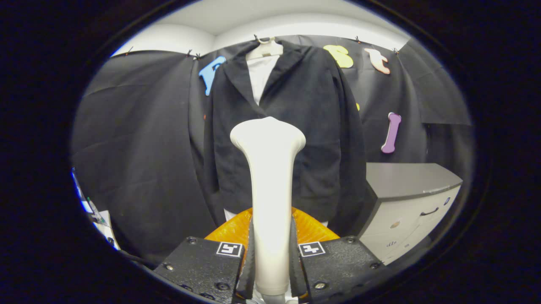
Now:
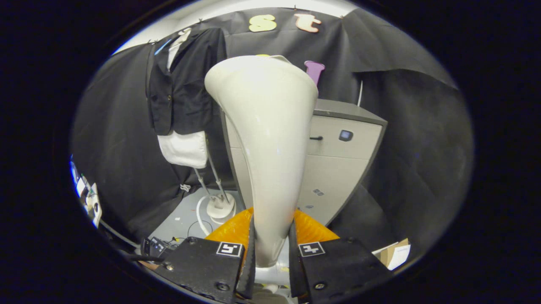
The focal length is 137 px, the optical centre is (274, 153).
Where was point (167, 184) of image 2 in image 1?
[203, 234]
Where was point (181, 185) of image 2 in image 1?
hidden
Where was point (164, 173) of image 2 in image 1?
[201, 223]
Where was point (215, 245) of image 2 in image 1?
on the gripper
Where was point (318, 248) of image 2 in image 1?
on the gripper
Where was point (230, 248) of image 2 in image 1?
on the gripper
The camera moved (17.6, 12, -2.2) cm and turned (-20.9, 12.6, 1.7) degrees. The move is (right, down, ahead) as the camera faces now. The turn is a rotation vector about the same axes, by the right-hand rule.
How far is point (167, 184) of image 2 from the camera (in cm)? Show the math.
Same point in image 1: (203, 234)
Lens distortion: too large to triangulate
Depth by eye ≈ 74.9 cm
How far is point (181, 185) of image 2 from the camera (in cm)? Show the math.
Same point in image 1: hidden, so can't triangulate
Depth by eye ≈ 82.0 cm
